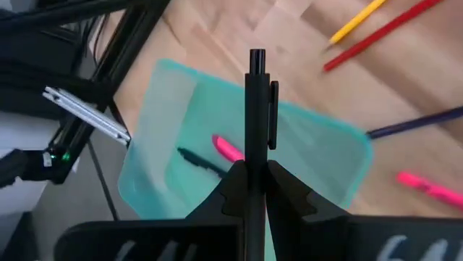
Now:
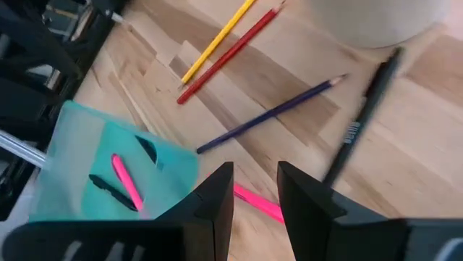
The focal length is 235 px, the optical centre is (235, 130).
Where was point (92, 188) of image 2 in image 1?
[181, 163]
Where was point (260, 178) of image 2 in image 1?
out of view
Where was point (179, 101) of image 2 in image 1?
[325, 69]
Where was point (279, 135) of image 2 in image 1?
out of view
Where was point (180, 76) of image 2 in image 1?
[324, 32]
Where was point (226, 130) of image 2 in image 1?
[420, 114]
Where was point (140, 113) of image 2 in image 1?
hidden
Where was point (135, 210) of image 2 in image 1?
hidden
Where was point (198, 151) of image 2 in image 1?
[366, 138]
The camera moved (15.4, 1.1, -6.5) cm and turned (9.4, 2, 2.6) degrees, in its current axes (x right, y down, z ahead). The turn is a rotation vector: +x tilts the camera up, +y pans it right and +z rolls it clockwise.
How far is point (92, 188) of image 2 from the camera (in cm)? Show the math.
Match in image 1: (181, 163)
Lens distortion: small
Without the rotation = (181, 163) rotated by (-9.4, -2, -2.6) degrees = (173, 207)
Disparity in x = 173 - 92 = 81 px
Pixels from centre = 173 - 235 = -62 px
Depth = (focal length * move right - pixels from centre * move ahead) / disparity = (235 * 15.4 - (-62) * (-6.5)) / 81 = (3619 - 403) / 81 = 3216 / 81 = 39.7 cm
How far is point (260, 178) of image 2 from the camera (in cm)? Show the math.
Match in image 1: out of view, so can't triangulate
Depth ≈ 22.8 cm
